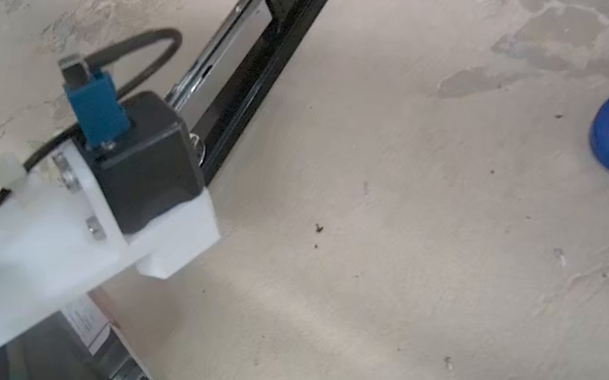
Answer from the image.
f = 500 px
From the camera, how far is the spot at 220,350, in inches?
8.7 in
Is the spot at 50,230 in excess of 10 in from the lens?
no
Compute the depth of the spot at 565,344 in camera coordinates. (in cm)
18.5 cm
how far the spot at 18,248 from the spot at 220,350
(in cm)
11.4 cm
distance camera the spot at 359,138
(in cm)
25.3 cm
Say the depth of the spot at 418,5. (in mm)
281 mm
